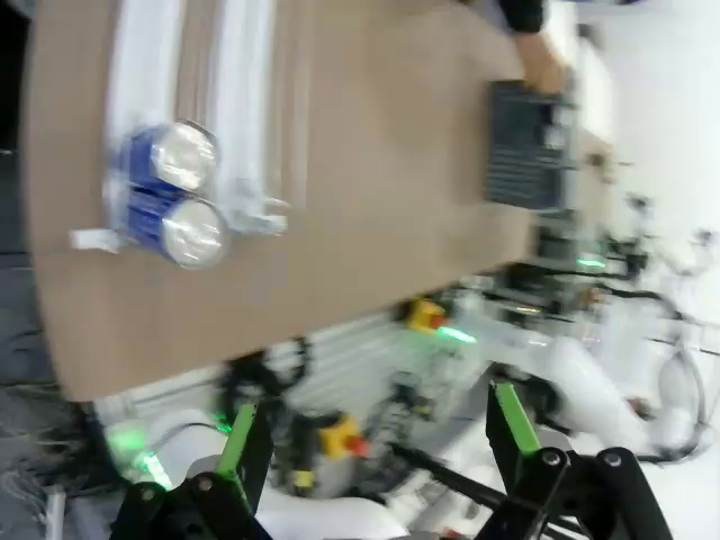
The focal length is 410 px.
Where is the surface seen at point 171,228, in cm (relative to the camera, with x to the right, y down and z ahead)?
(-13.6, -4.3, 25.7)

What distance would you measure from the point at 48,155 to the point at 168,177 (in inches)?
6.39

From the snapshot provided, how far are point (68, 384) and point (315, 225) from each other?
366 mm

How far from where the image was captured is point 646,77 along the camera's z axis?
2.85m

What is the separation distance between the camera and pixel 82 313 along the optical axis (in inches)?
13.13

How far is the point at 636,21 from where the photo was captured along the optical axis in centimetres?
271.9

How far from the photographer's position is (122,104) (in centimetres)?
31.0

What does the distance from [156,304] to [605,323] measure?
311.8 cm

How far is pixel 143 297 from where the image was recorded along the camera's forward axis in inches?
15.10

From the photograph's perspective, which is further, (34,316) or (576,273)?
(576,273)

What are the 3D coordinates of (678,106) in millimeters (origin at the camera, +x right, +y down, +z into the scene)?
(2885, -1714, 2707)

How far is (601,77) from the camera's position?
7.960 feet

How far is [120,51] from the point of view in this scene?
0.29 metres

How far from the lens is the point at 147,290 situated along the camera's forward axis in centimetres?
38.5

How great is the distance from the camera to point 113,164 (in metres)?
0.32

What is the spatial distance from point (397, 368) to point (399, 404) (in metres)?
0.12

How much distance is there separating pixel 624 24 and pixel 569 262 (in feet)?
8.70

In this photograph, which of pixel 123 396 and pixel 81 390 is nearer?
pixel 81 390

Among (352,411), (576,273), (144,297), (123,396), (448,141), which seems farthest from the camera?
(576,273)

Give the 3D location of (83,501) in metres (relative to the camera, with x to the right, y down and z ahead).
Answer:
(-1.005, 0.743, 1.047)

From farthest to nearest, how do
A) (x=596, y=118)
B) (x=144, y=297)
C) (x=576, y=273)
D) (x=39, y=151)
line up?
(x=576, y=273) → (x=596, y=118) → (x=144, y=297) → (x=39, y=151)

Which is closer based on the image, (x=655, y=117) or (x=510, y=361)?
(x=510, y=361)

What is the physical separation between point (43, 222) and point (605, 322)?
10.674ft
